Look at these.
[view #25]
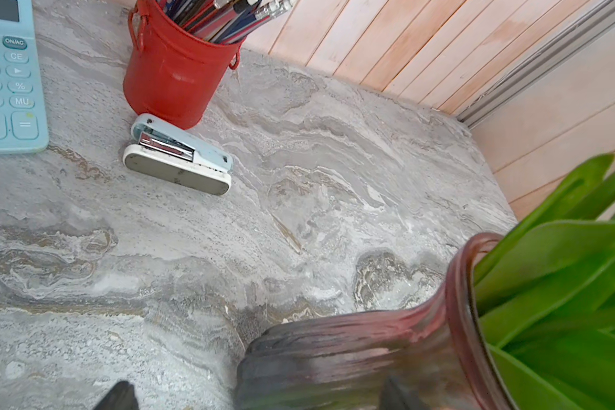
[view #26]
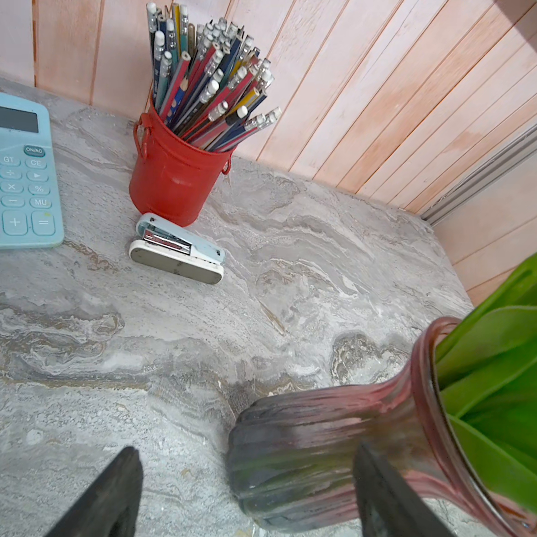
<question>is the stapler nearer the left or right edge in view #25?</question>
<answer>left</answer>
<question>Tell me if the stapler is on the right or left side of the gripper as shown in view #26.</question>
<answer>left</answer>
